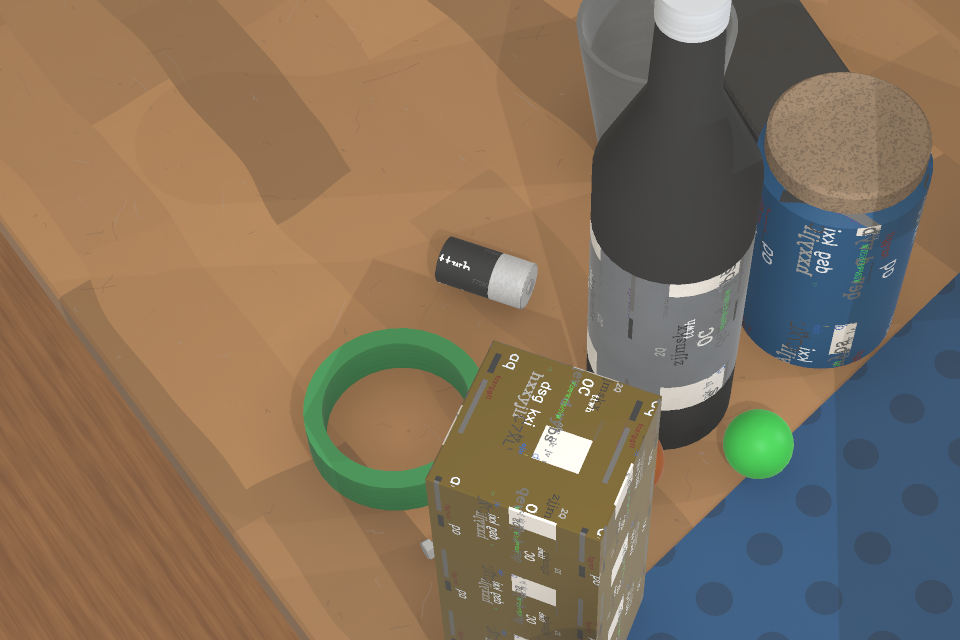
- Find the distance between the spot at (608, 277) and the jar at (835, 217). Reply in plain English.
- Roughly 112 millimeters in a straight line.
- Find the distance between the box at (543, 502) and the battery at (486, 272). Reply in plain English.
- Roughly 286 millimeters in a straight line.
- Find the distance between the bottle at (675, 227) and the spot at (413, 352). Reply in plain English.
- Roughly 220 millimeters in a straight line.
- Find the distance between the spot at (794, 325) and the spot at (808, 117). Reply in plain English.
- Roughly 118 millimeters in a straight line.
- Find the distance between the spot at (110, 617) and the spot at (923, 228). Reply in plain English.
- Roughly 1067 millimeters in a straight line.
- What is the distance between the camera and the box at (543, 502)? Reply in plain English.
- Roughly 713 millimeters from the viewpoint.
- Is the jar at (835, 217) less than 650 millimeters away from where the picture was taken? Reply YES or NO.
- NO
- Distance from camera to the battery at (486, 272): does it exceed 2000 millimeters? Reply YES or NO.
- NO
